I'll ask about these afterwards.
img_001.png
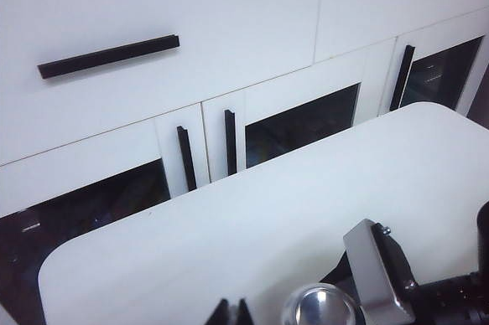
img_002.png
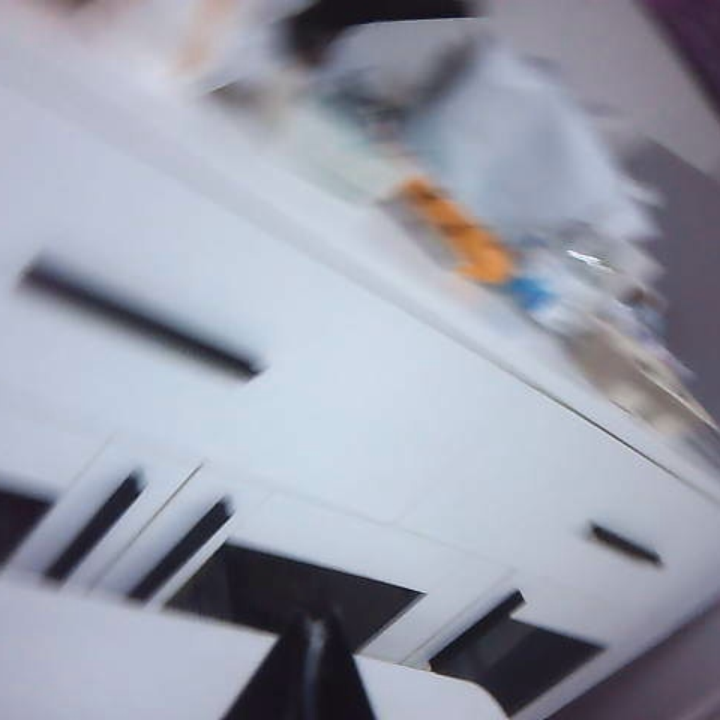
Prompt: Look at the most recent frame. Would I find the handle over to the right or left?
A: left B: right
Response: A

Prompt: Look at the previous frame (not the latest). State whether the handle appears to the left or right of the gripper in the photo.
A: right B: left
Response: B

